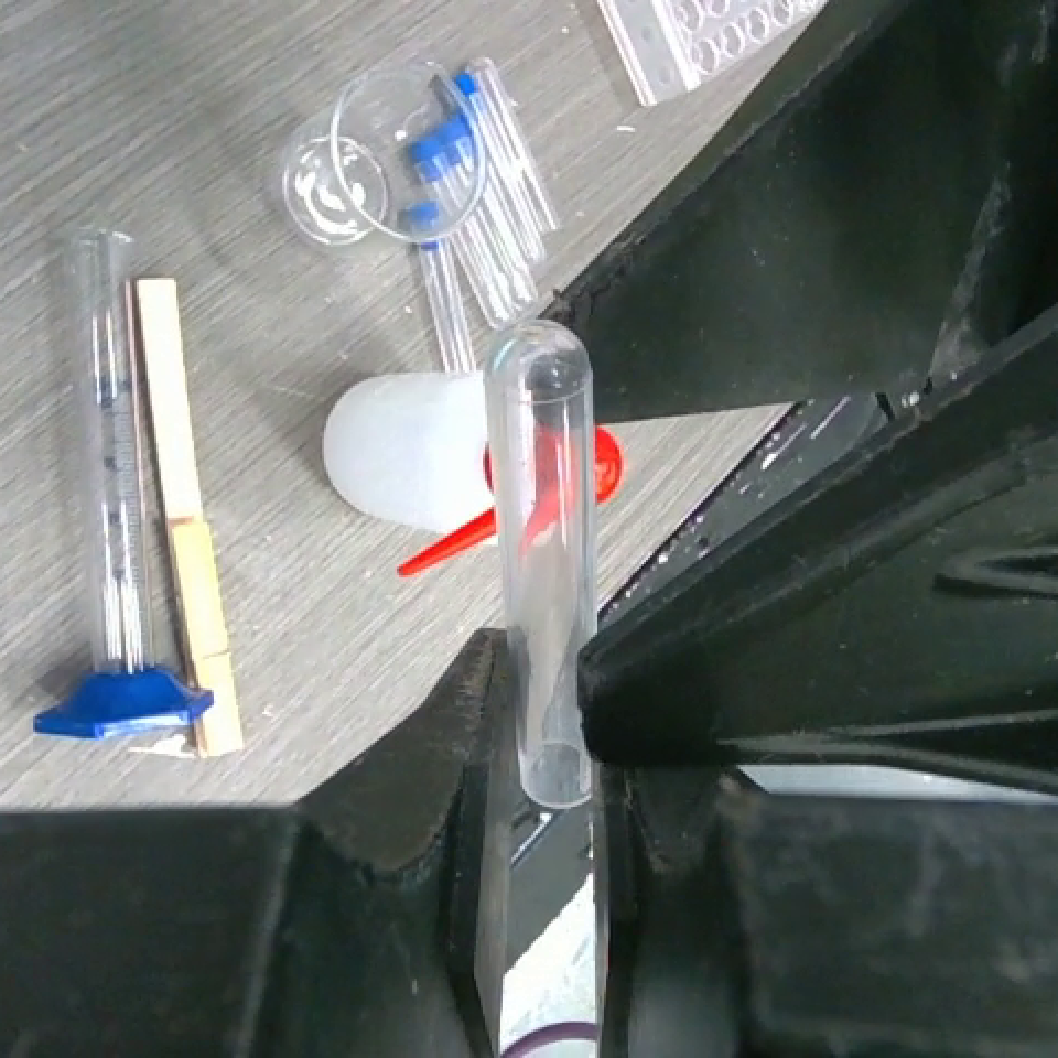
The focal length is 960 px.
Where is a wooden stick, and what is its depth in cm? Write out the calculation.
Position in the image: (155, 292)
Opposite edges: (153, 281), (220, 752)
Size in the image = √((220 - 153)² + (752 - 281)²) = 476 px
Actual size ≈ 17.3 cm
Distance from the camera = focal length · actual size / size in the image = 960 · 17.3 / 476 = 34.9 cm
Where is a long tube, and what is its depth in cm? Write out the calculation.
Position in the image: (538, 375)
Opposite edges: (503, 566), (593, 564)
Size in the image = √((593 - 503)² + (566 - 564)²) = 90 px
Actual size ≈ 1.1 cm
Distance from the camera = focal length · actual size / size in the image = 960 · 1.1 / 90 = 11.7 cm
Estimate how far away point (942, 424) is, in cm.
7.6
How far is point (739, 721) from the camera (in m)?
0.088
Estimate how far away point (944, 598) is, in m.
0.080
